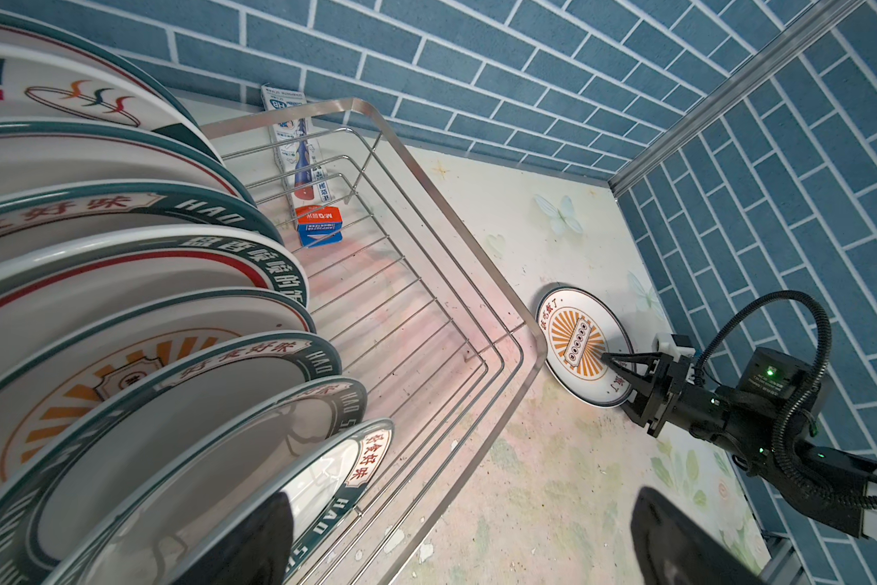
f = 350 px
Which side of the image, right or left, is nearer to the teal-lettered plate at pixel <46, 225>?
Left.

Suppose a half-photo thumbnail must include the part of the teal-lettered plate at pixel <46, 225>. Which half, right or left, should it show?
Left.

